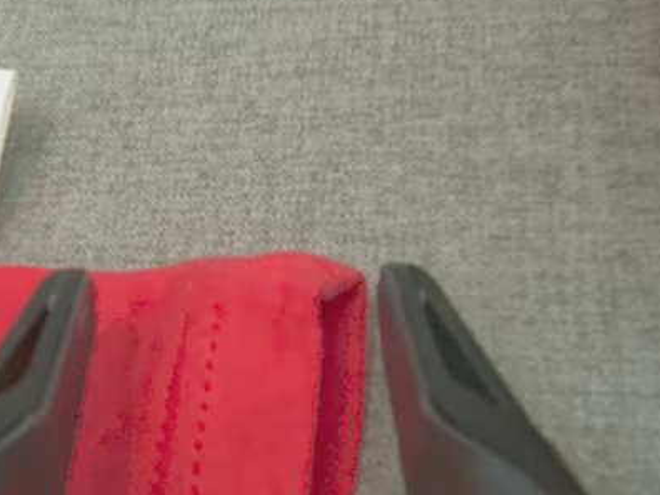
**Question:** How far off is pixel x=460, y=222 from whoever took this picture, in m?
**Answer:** 0.114 meters

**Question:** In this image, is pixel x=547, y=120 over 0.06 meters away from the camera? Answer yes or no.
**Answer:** yes

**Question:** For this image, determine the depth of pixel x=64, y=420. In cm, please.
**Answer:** 8.5 centimeters

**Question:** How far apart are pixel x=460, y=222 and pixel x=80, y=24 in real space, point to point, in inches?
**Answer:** 2.9 inches

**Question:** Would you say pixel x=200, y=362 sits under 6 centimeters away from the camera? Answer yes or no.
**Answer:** no

